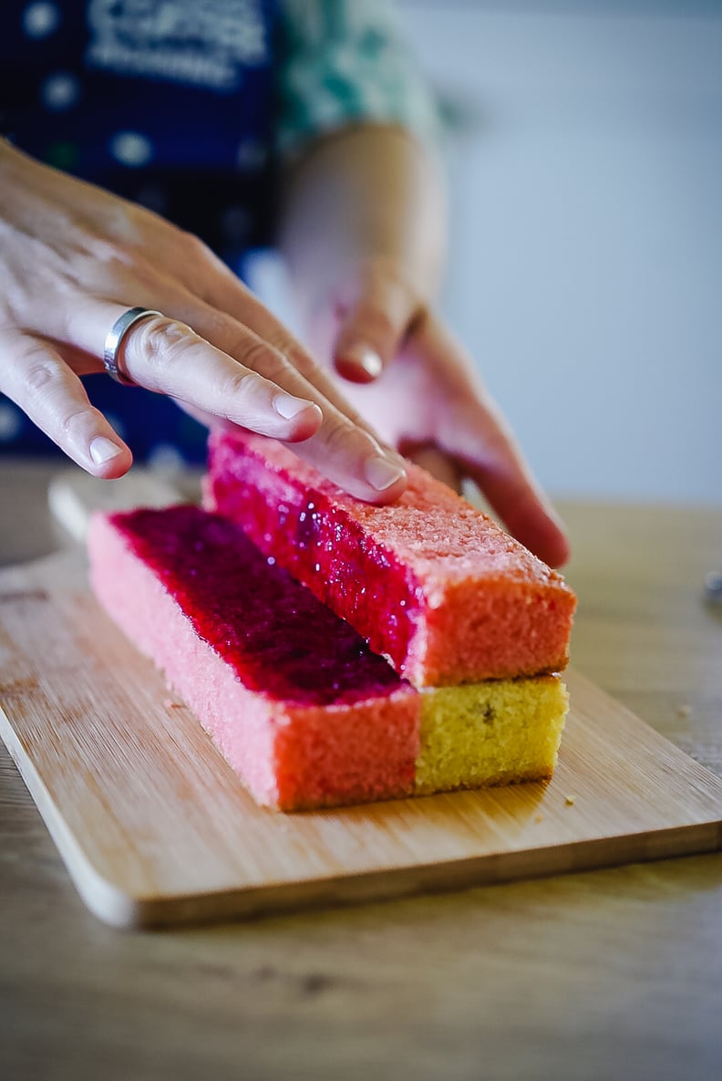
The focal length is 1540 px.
Please estimate the real-world length of the silver ring seen at (118, 338), taking its longest visible dimension. [inches]
Answer:
roughly 0.8 in
The pink sponge cake seen at (303, 676) is how far from the silver ring seen at (118, 338) in inches?
Answer:
roughly 4.4 in
How far does the silver ring seen at (118, 338) lie from the point of view of this shot in inches?
Answer:
roughly 16.4 in
What's the distance from my viewpoint to the pink sponge cake seen at (303, 676) in inches?
Answer:
roughly 14.5 in
